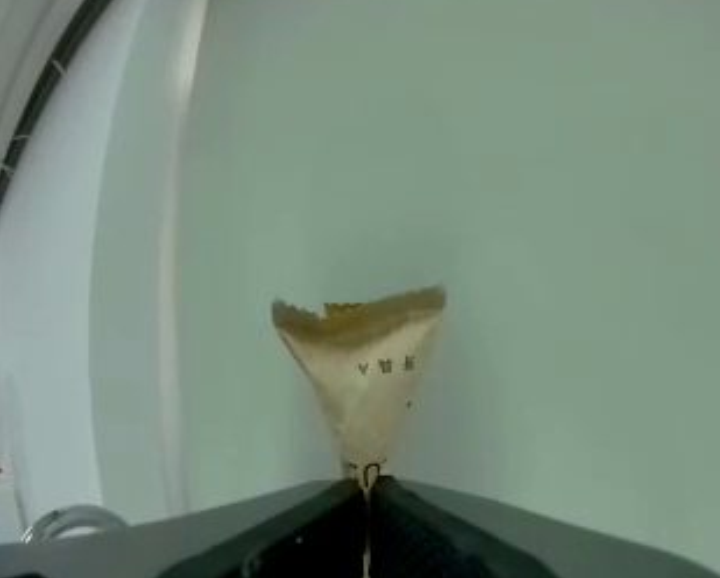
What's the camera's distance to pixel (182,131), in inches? 29.3 inches
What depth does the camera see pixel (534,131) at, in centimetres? 35.3 centimetres
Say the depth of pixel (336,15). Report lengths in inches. 21.6 inches
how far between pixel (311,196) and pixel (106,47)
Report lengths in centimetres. 95.7 centimetres
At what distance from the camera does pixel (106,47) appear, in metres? 0.809 metres
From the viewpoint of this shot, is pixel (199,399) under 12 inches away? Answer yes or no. no
